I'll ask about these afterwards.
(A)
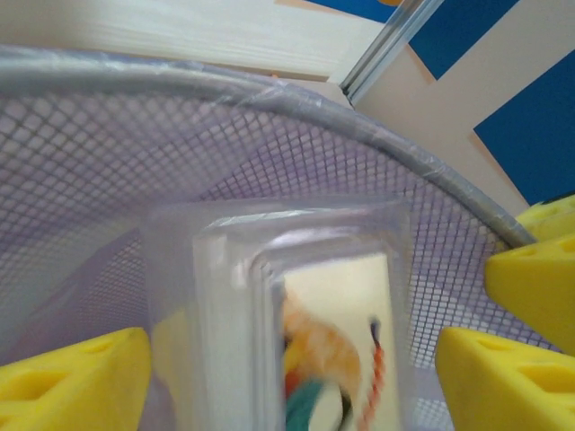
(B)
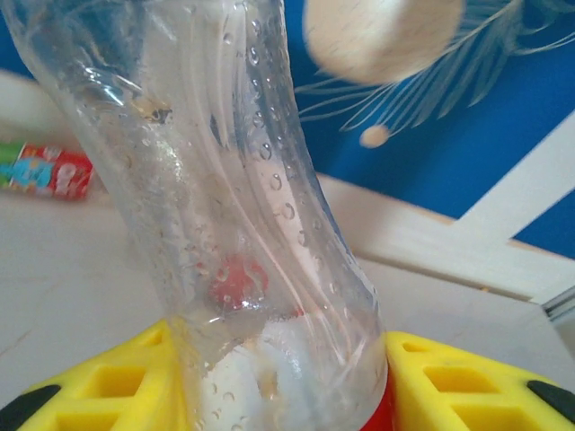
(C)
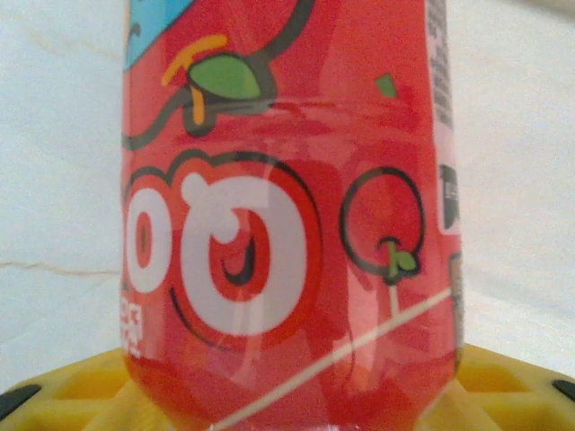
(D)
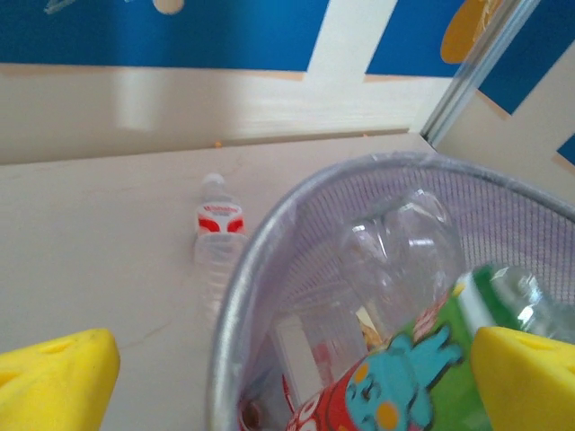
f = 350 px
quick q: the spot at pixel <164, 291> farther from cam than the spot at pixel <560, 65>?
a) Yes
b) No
b)
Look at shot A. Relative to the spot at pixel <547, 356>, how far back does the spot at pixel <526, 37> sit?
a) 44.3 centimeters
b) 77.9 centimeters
a)
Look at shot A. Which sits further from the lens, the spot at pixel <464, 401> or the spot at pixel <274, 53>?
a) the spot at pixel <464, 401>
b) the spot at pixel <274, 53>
b)
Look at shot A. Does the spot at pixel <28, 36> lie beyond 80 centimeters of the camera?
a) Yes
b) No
b)
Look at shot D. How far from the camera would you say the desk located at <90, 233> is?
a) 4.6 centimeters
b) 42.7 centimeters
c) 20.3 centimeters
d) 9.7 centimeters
b)
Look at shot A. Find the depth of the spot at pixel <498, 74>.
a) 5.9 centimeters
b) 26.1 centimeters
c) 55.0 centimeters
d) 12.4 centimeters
c)
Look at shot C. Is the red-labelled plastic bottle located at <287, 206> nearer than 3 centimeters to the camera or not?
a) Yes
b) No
b)
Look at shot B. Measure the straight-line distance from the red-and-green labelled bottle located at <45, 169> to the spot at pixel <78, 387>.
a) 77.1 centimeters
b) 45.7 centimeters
b)
